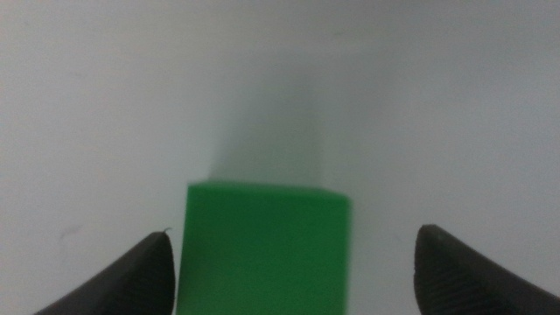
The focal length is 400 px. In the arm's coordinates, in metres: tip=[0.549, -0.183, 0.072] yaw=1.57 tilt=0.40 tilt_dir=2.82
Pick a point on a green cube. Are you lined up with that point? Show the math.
Green cube: at (267, 249)
Spot straight below the gripper: (285, 249)
Offset right in the picture ≈ -0.006 m
Offset up in the picture ≈ 0.000 m
Picture right, in the arm's axes = (cos(yaw), sin(yaw)) = (cos(1.57), sin(1.57)) = (0.001, 1.000)
Picture up, in the arm's axes = (-sin(yaw), cos(yaw)) = (-1.000, 0.001)
Move = offset right * picture right + offset up * picture up = -0.006 * (0.001, 1.000) + 0.000 * (-1.000, 0.001) = (0.000, -0.006) m
Target = tip + move = (0.549, -0.183) + (0.000, -0.006) = (0.549, -0.189) m
Distance to move = sqrt(0.000^2 + (-0.006)^2) = 0.006 m
Lined up (within 0.02 m)? 0.006 < 0.02, so yes
